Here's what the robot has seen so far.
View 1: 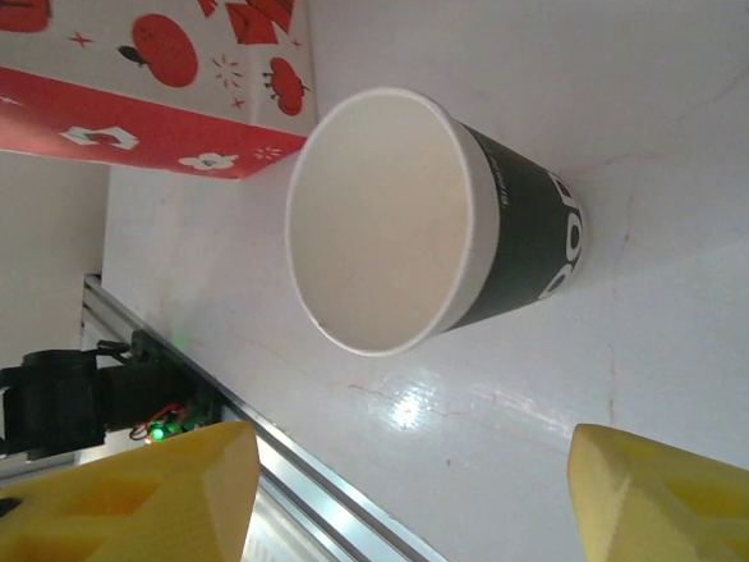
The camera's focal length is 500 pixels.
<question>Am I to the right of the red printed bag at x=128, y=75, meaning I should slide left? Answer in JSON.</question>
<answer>{"value": true}</answer>
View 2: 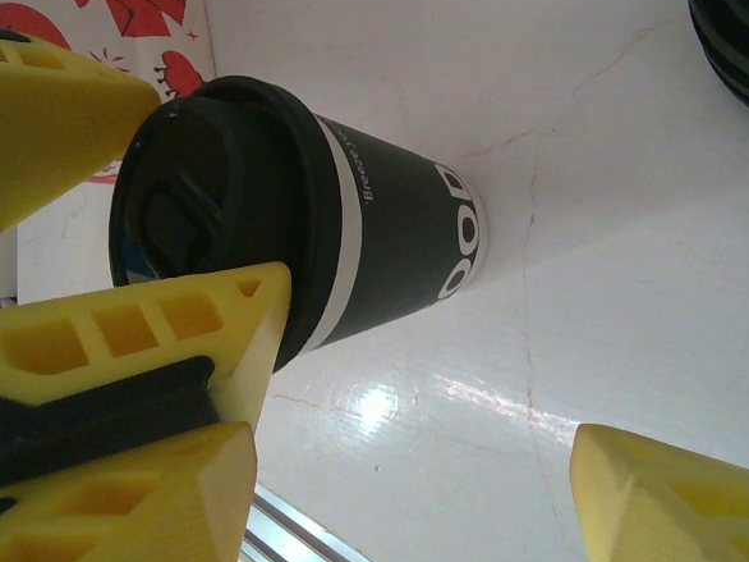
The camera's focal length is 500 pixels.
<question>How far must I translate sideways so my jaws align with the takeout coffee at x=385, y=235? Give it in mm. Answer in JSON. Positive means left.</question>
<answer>{"left_mm": 8}</answer>
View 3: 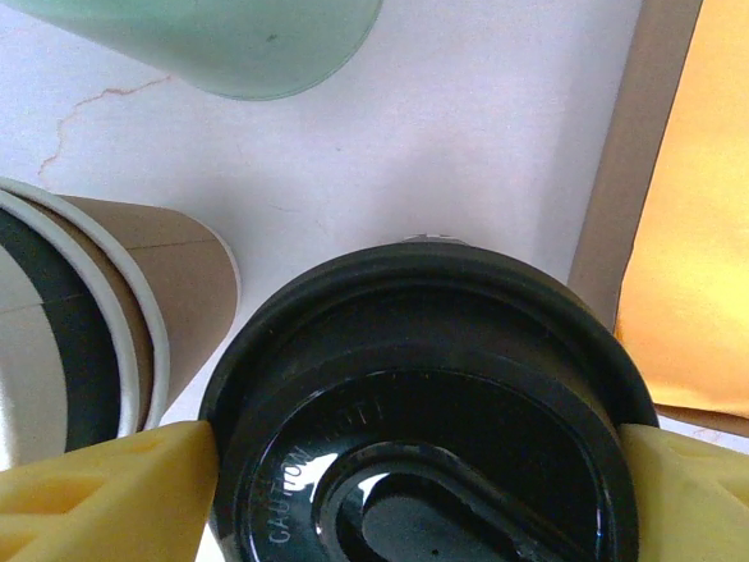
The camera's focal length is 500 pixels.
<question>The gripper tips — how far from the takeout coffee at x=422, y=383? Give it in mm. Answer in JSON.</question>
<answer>{"value_mm": 19}</answer>
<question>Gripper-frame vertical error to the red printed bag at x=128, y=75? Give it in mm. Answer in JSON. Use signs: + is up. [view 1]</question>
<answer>{"up_mm": 44}</answer>
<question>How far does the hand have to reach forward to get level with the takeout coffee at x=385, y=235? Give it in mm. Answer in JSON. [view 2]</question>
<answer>{"value_mm": 60}</answer>
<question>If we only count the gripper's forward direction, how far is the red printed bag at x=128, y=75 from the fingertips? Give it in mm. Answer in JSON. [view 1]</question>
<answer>{"value_mm": 209}</answer>
